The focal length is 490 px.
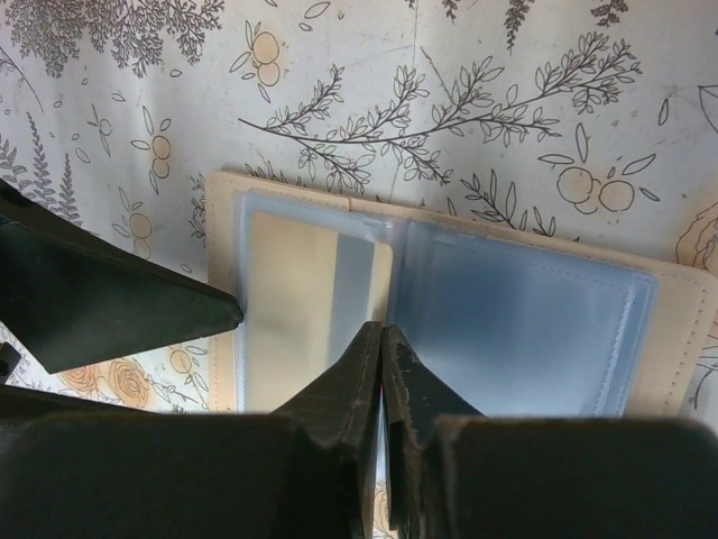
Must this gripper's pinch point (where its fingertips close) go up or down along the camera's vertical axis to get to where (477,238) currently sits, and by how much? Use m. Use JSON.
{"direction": "up", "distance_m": 0.029}

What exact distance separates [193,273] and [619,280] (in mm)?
155

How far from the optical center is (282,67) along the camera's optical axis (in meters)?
0.16

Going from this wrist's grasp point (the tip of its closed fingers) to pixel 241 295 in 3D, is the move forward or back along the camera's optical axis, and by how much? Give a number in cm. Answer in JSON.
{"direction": "forward", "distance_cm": 3.4}

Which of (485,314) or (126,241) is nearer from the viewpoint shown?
(485,314)

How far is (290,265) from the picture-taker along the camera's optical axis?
0.551 ft

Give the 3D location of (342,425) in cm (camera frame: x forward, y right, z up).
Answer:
(7.4, -0.2, -2.4)

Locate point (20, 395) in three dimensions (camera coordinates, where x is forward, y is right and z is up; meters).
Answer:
(0.112, -0.076, -0.028)

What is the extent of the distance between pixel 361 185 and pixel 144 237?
0.11 m

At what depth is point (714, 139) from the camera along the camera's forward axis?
0.11 meters

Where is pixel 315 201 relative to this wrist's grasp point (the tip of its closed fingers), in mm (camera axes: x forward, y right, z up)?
(7, -21, 42)

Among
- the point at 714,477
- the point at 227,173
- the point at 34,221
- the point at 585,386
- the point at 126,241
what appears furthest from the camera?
the point at 126,241

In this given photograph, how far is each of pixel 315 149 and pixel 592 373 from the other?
10.7 cm

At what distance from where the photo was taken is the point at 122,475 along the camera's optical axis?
0.03m

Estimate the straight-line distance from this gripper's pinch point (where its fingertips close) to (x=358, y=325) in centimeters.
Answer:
1.3

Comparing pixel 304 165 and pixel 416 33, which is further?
pixel 304 165

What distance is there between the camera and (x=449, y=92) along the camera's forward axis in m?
0.13

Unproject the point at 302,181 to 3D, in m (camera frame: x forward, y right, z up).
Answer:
(0.164, -0.019, 0.029)

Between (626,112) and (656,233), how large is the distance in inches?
1.21

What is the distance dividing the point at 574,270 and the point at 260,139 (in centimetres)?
10.9

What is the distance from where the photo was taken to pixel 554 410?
5.39 inches

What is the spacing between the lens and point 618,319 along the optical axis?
0.404 ft

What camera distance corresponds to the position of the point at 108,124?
200 millimetres

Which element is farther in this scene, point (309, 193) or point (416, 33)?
point (309, 193)

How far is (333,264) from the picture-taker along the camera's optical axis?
0.16 meters

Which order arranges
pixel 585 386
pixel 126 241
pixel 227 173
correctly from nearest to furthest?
pixel 585 386 < pixel 227 173 < pixel 126 241

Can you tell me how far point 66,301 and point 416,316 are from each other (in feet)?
0.38
